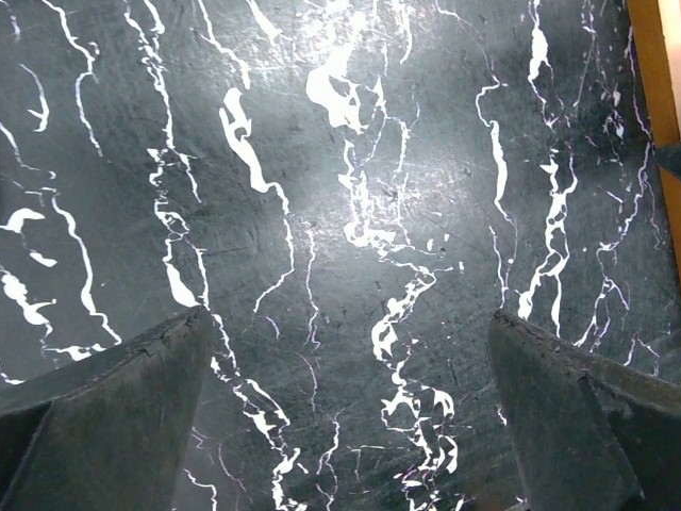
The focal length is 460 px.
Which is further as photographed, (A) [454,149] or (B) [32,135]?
(A) [454,149]

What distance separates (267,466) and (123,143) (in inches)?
8.31

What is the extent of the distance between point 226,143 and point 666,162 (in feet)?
0.875

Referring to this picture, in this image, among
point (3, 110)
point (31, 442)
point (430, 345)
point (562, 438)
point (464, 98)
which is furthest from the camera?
point (430, 345)

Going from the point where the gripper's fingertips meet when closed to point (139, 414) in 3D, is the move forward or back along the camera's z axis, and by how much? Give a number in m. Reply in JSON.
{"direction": "back", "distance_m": 0.049}

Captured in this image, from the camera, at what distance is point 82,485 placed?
7.9 cm

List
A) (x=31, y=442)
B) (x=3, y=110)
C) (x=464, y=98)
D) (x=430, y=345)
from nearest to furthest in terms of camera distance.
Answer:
(x=31, y=442) < (x=3, y=110) < (x=464, y=98) < (x=430, y=345)

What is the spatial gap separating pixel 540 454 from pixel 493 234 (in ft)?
0.663

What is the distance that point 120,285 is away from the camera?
23.8 cm

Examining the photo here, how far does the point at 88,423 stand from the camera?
0.081 meters

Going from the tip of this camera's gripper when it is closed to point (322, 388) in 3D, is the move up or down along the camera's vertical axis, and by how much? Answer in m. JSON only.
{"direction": "down", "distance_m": 0.064}

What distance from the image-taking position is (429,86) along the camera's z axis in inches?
9.91

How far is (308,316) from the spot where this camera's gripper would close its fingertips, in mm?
126

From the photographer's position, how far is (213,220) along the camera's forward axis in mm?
241

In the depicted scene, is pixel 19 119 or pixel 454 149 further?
pixel 454 149

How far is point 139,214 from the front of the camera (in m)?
0.230

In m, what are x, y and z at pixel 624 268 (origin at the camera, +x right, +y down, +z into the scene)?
(0.211, 0.010, 0.333)

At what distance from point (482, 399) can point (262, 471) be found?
0.531 ft

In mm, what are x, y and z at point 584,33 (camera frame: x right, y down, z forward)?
(146, -132, 268)

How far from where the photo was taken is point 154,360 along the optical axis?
10.7 cm

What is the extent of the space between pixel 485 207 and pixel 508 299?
7.0 cm

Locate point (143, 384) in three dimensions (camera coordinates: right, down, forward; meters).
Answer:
(-0.043, 0.028, 0.101)

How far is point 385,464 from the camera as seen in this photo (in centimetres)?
32.3

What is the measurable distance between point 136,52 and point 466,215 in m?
0.196

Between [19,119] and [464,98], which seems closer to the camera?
[19,119]

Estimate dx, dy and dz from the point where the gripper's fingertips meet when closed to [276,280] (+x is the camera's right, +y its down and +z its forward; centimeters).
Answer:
(-3.8, -0.5, 11.1)

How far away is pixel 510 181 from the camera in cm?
28.4
